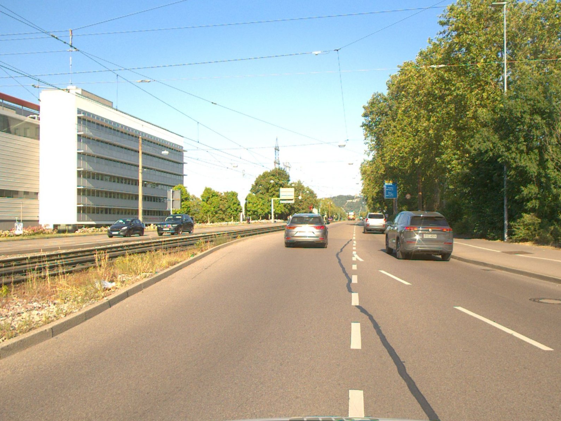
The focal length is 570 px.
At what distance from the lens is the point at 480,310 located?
9075 mm

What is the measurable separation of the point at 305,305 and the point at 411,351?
327 centimetres

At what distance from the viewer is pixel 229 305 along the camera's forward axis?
30.4 feet

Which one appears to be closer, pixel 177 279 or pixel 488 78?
pixel 177 279

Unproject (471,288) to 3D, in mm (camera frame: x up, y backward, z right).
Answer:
(-1542, -11634, 3980)

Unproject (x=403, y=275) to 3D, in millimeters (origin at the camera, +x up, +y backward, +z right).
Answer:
(-1547, -14128, 3092)

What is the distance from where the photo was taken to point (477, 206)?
33749 mm

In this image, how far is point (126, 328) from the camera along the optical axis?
741 centimetres

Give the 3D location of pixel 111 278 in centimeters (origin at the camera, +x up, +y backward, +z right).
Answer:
(-124, -1103, -324)

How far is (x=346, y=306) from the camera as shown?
9194 mm

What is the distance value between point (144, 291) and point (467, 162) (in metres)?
25.7

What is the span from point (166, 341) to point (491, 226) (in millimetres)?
28620

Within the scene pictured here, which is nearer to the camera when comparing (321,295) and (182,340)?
(182,340)

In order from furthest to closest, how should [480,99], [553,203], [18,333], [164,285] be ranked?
[480,99] > [553,203] > [164,285] > [18,333]

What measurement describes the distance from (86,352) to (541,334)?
18.3 ft

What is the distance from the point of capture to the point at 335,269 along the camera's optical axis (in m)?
15.2

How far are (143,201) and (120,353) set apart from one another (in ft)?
229

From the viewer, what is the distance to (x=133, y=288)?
1014 cm

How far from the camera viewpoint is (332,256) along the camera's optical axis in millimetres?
19715

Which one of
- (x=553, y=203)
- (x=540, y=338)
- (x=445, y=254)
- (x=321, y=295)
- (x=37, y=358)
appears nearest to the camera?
(x=37, y=358)

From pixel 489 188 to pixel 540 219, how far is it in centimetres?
622

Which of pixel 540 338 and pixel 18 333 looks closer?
pixel 18 333

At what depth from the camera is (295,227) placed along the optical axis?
23303 millimetres
